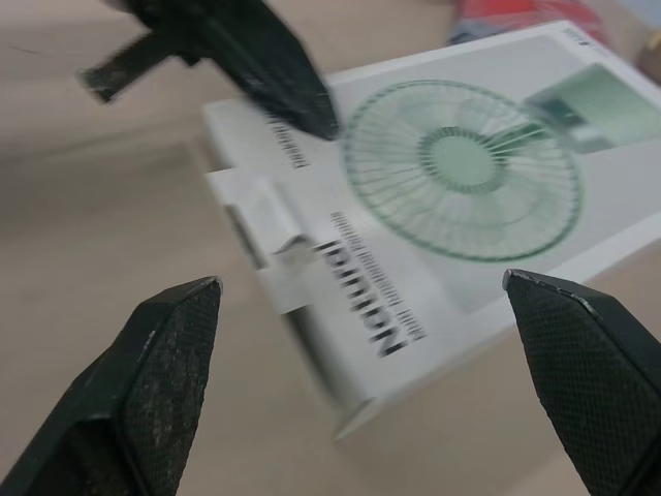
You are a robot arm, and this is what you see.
farther from camera: the box at [455, 196] or the point at [605, 112]? Tell me briefly.

The point at [605, 112], it's more distant.

Give me the range from the camera to the point at [612, 212]. (Unit: centimeters) Tell me briefly.

It's about 18.5 centimetres away.

Can you tell me which is farther away, the point at [147, 49] or the point at [289, 272]? Tell me briefly.

Probably the point at [147, 49].

Work out whether the point at [305, 216] or the point at [598, 430] is the more distant one. Tell me briefly.

The point at [305, 216] is further away.

Judge whether the point at [592, 382] lies more than 3.7 centimetres away from the camera. Reply YES or NO.

YES

Please determine how far apart the box at [455, 196] and the point at [305, 216] are. (Unit: centimeters) Tell me briefly.

Estimated: 6.7 centimetres.

Distance from the point at [592, 382] to the point at [612, 212] (centimeters)? Tell me briefly.

Roughly 14.9 centimetres in a straight line.

Length of the straight line joining the point at [289, 272] and the point at [147, 49] (centimeters)? Tell me briefly.

It comes to 12.3 centimetres.

